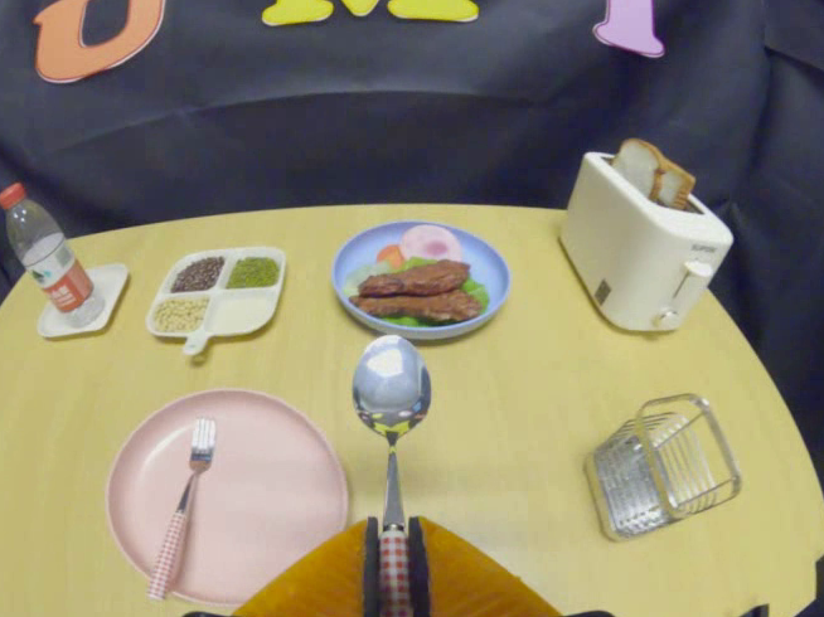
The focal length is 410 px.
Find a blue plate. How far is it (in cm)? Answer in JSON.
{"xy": [490, 272], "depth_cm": 48.4}
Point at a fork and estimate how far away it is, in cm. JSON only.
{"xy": [204, 432], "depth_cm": 33.0}
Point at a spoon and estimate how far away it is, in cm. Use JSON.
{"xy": [389, 375], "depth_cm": 17.0}
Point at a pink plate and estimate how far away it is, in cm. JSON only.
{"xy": [271, 489], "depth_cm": 30.2}
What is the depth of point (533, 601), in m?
0.078
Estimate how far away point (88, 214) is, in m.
0.616
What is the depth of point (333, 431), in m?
0.352
